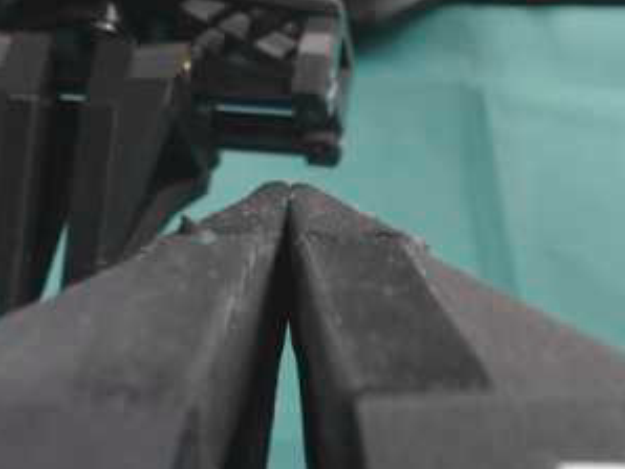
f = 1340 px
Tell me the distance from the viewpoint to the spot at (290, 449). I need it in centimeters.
About 48.6 centimeters
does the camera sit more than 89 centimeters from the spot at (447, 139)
No
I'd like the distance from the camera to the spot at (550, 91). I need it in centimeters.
About 68.6 centimeters
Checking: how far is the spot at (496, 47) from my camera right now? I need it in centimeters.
About 71.7 centimeters
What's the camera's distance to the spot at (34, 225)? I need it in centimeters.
About 30.1 centimeters
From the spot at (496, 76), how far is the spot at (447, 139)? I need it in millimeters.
About 63 millimeters
